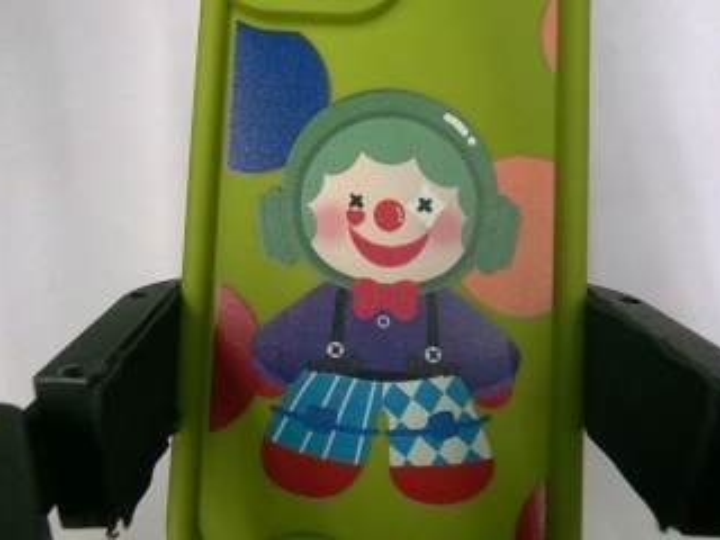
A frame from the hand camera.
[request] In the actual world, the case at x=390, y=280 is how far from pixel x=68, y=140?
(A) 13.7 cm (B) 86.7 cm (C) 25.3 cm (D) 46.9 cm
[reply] (A) 13.7 cm
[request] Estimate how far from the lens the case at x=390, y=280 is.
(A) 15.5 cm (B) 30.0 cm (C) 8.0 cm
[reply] (C) 8.0 cm
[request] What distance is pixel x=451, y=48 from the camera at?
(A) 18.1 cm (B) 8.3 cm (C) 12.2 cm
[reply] (B) 8.3 cm
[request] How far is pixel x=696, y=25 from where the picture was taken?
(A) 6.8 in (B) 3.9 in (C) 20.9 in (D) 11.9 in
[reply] (A) 6.8 in
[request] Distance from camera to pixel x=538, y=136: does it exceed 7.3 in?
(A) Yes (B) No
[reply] (B) No
